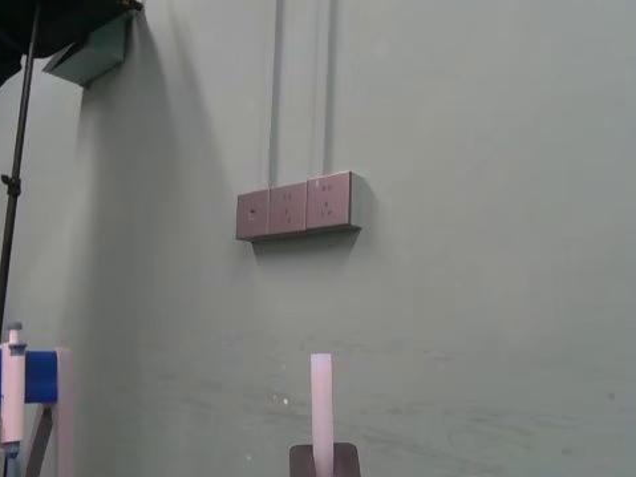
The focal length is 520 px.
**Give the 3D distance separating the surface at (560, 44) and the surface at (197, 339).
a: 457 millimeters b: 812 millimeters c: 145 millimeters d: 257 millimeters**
b

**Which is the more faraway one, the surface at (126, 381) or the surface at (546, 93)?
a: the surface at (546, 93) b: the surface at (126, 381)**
b

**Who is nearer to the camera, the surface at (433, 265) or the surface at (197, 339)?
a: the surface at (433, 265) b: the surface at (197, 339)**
a

